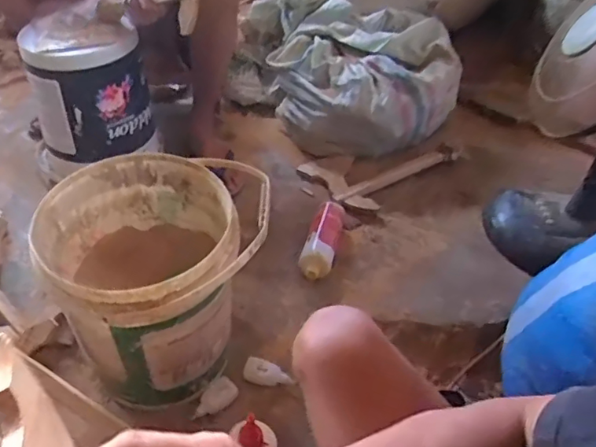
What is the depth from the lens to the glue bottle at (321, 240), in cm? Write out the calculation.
Edge pixels: (335, 202), (309, 279)
True size parallel to the image plane ≈ 17.5 cm
Apparent size = √((335 - 309)² + (279 - 202)²) = 81 px
Focal length ≈ 530 px
Distance from the camera = focal length × true size / apparent size = 530 × 17.5 / 81 = 114.5 cm
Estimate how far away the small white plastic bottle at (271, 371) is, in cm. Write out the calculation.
Edge pixels: (244, 366), (294, 382)
True size parallel to the image plane ≈ 9.3 cm
Apparent size = √((294 - 244)² + (382 - 366)²) = 52 px
Distance from the camera = focal length × true size / apparent size = 530 × 9.3 / 52 = 94.8 cm
